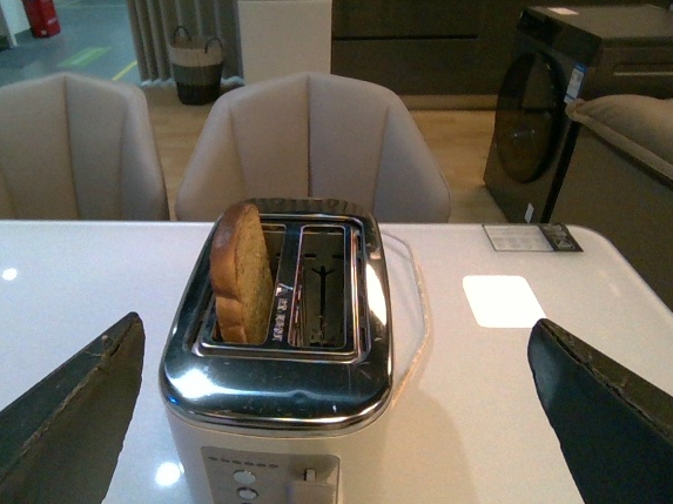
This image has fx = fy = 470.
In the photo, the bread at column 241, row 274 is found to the left of the gripper.
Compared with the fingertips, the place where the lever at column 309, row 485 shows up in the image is lower.
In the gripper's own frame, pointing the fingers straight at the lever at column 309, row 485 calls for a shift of 0.1 centimeters to the left and 20.0 centimeters down.
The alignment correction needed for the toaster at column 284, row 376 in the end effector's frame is 1.6 centimeters to the left and 14.7 centimeters down.
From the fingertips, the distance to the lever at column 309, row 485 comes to 21.7 centimeters.
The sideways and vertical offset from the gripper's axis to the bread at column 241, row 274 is 4.8 centimeters to the left and 12.3 centimeters down.
